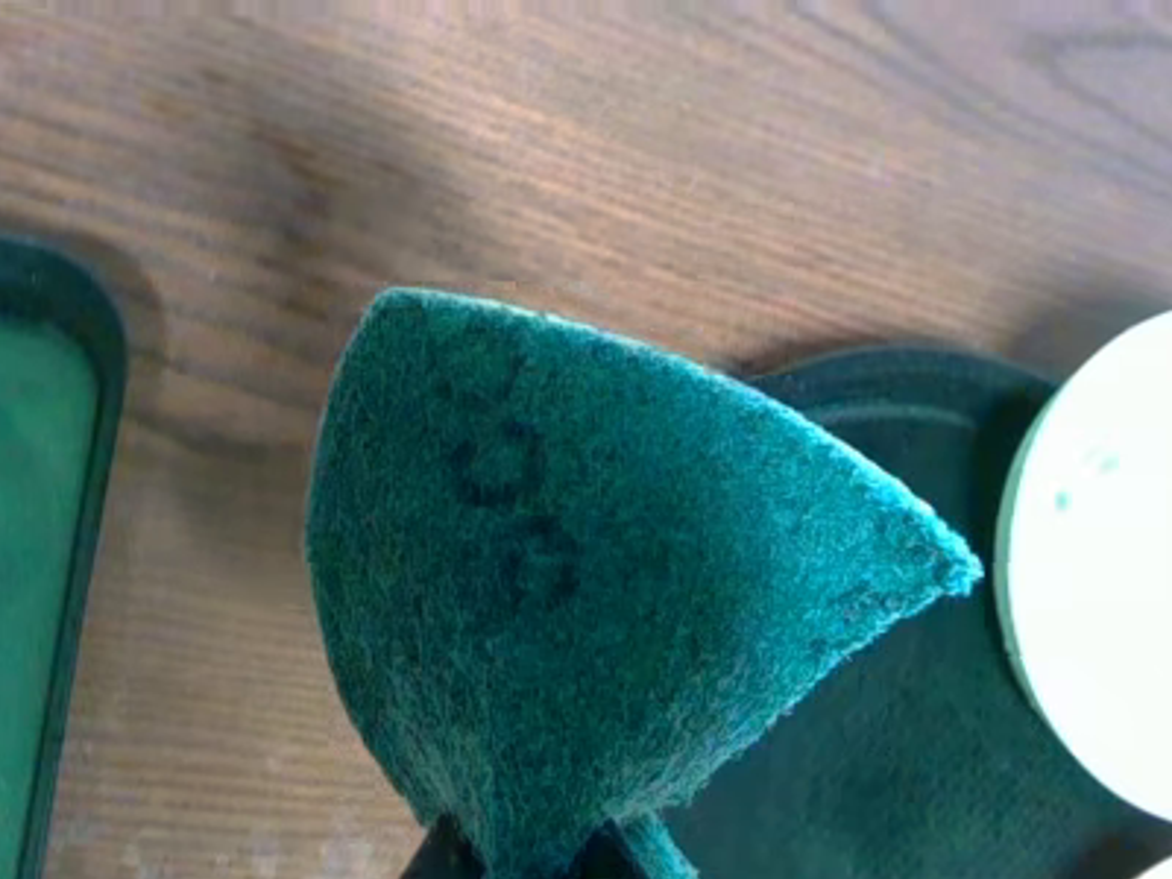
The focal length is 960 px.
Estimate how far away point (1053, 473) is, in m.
0.352
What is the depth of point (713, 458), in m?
0.082
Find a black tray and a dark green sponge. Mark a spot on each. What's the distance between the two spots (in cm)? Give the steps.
Black tray: at (909, 845), depth ≈ 31.5 cm
Dark green sponge: at (610, 552), depth ≈ 8.1 cm
Gap across the image ≈ 16.0 cm
Depth gap = 31.5 - 8.1 = 23.4 cm
Straight-line distance = √(gap across the image² + depth gap²) = √(16.0² + 23.4²) = 28.3 cm
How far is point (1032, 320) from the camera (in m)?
0.393
